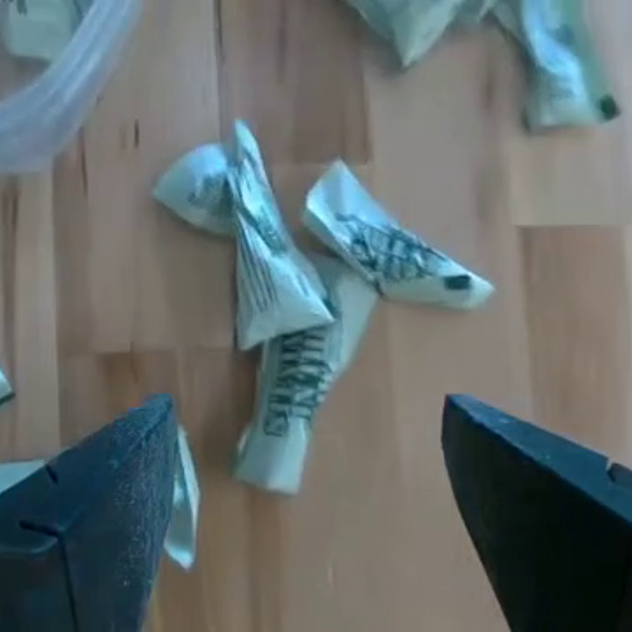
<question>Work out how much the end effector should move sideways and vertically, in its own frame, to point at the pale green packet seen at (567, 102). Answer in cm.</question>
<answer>The sideways and vertical offset from the gripper's axis to the pale green packet seen at (567, 102) is 8.3 cm to the right and 5.7 cm up.</answer>
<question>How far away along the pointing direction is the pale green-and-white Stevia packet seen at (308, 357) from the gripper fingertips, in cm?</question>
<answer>3.7 cm forward.</answer>
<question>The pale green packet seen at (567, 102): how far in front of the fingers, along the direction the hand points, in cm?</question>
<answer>The pale green packet seen at (567, 102): 8.9 cm.</answer>
